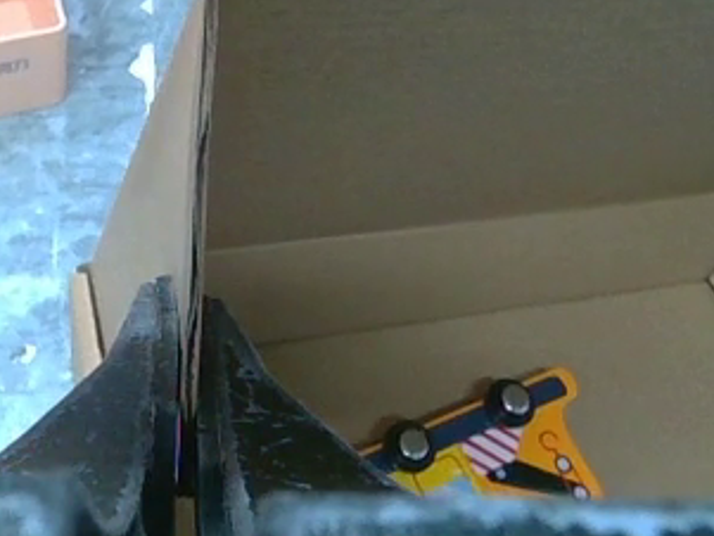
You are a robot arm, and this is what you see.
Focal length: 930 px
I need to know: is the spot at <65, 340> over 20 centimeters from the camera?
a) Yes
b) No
a
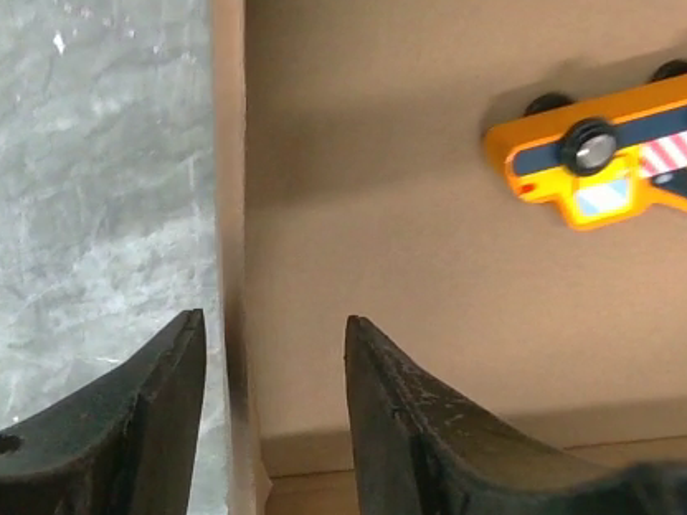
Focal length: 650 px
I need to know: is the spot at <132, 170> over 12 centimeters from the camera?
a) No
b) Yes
b
